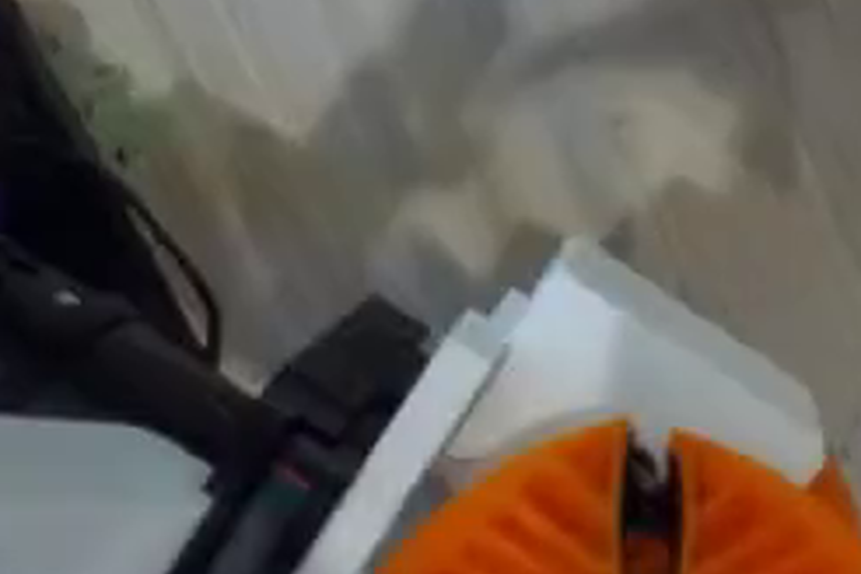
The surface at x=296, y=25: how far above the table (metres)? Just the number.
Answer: 0.000
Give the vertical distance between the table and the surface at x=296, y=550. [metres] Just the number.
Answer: 0.201
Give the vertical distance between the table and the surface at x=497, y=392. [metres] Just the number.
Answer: 0.191
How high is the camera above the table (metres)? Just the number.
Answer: 0.379
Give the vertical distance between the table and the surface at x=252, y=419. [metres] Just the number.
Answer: 0.196
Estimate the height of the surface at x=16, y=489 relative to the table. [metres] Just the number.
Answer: 0.237
